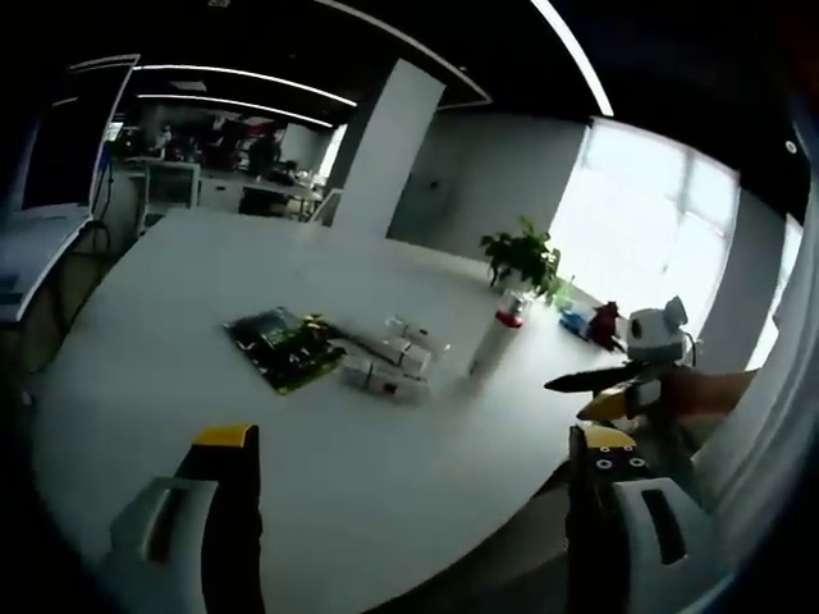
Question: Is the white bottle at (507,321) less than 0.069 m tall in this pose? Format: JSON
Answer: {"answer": false}

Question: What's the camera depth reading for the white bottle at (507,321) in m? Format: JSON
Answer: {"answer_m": 0.379}

